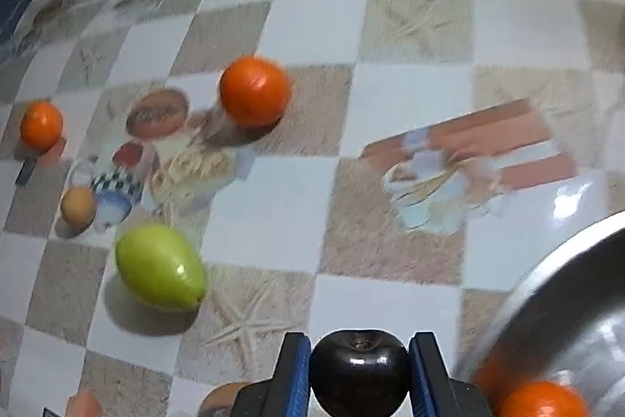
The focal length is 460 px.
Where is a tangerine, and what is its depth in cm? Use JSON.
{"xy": [254, 87], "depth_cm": 22.2}
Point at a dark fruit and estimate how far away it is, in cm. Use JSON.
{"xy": [358, 367], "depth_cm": 10.9}
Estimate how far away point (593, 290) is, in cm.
16.8
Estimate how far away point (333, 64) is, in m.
0.254
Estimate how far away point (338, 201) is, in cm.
22.3
